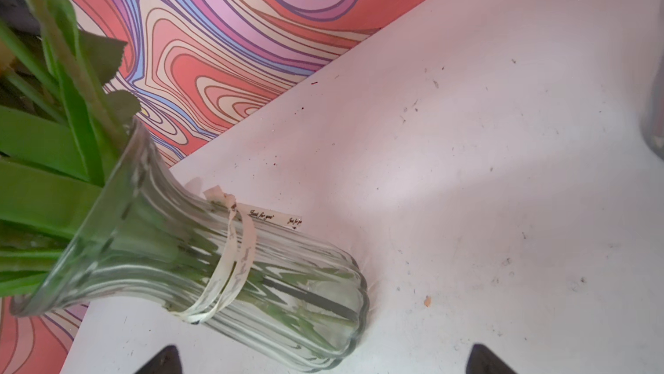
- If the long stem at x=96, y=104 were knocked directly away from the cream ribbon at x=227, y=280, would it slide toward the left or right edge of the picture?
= left
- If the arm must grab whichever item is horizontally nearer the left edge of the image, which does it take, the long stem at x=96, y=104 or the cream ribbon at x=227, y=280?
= the long stem
